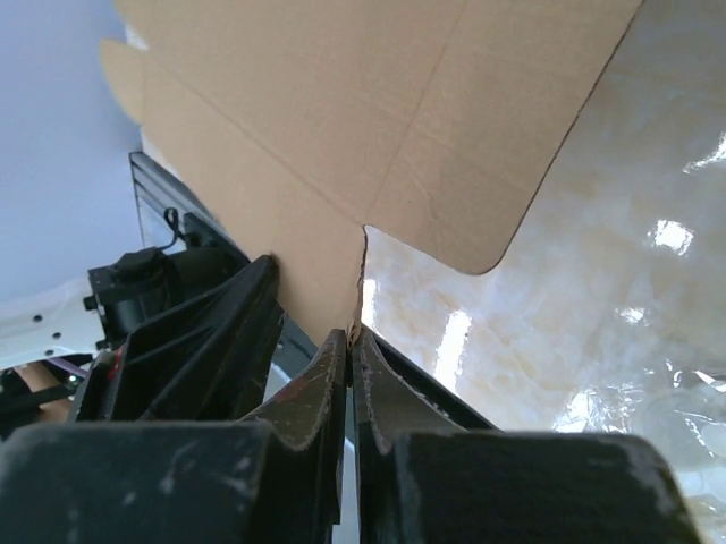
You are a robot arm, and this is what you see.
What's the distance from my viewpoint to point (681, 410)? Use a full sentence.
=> Point (681, 410) has a depth from the camera of 203 mm.
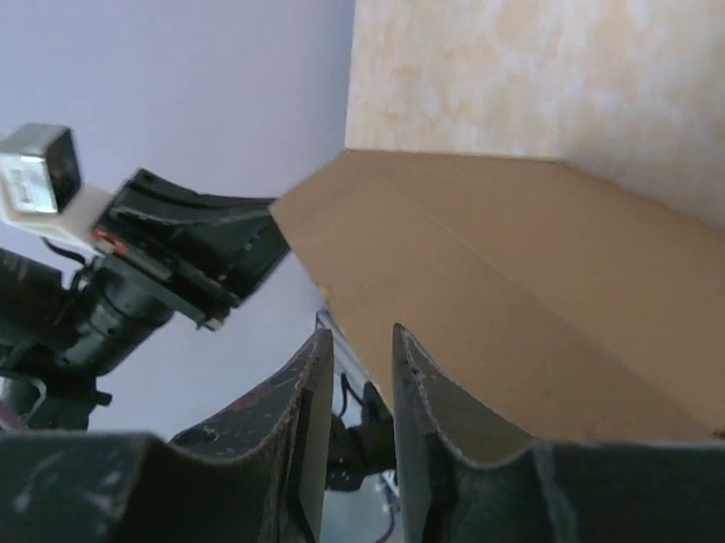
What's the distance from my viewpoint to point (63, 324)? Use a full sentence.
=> Point (63, 324) has a depth from the camera of 331 mm.
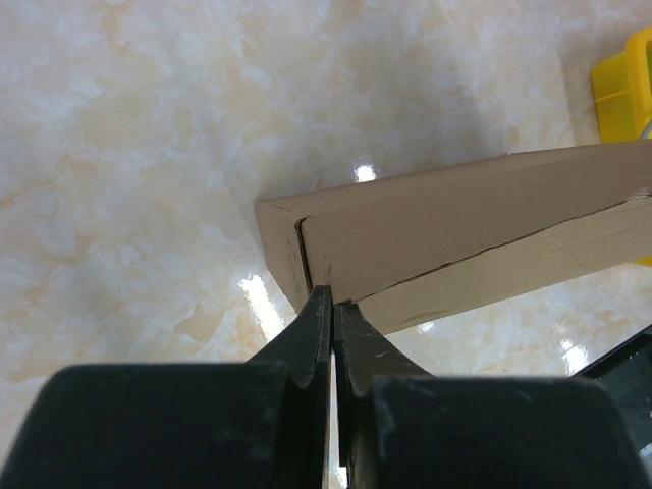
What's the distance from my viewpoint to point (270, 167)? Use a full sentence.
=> Point (270, 167) has a depth from the camera of 339 mm.
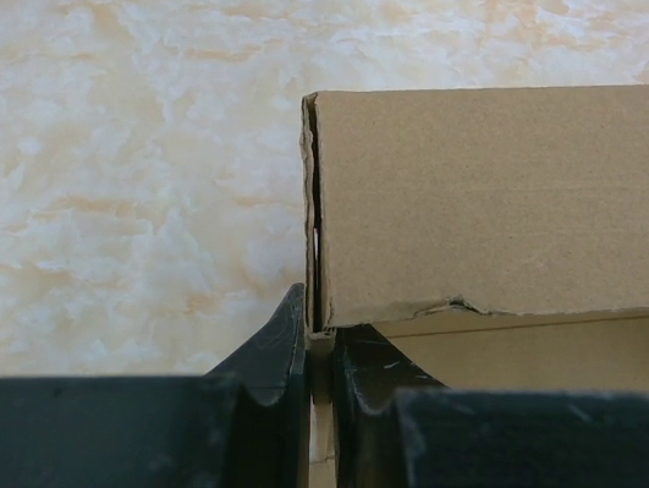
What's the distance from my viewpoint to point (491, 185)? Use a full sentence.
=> Point (491, 185) has a depth from the camera of 96 mm.
